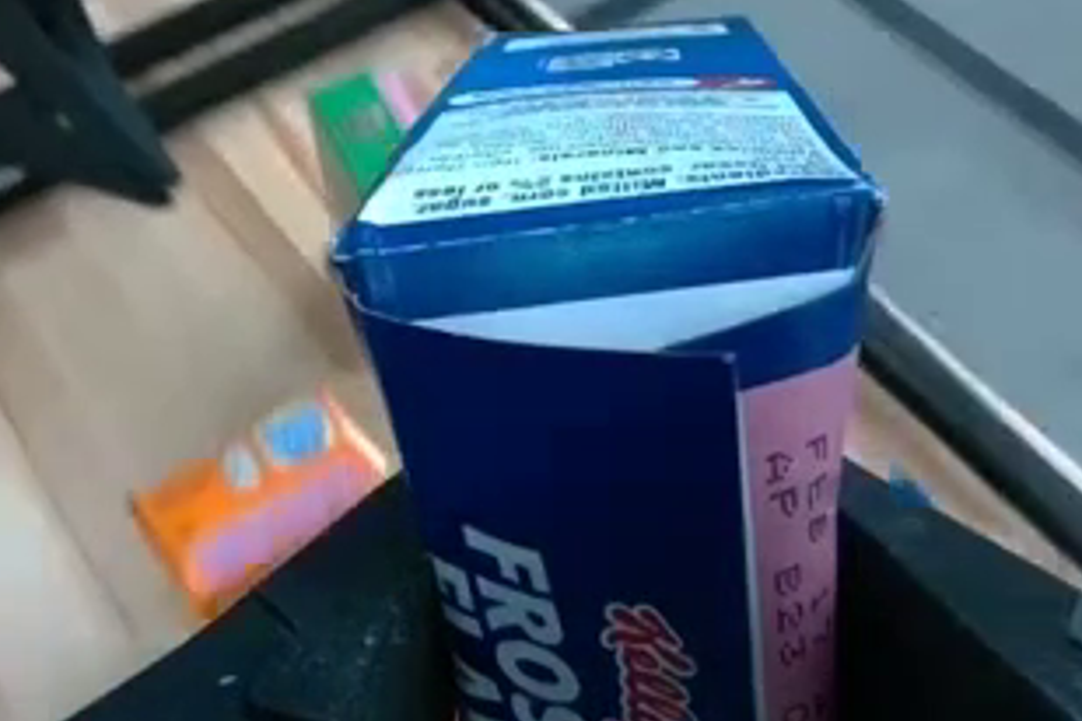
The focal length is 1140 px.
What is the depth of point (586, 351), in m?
0.074
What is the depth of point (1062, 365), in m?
1.613
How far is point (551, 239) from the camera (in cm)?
7.5
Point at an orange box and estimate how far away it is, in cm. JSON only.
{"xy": [246, 505], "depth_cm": 34.3}
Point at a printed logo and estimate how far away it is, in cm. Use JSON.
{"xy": [642, 638], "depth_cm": 8.3}
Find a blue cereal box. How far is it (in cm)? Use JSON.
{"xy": [604, 250], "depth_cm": 7.6}
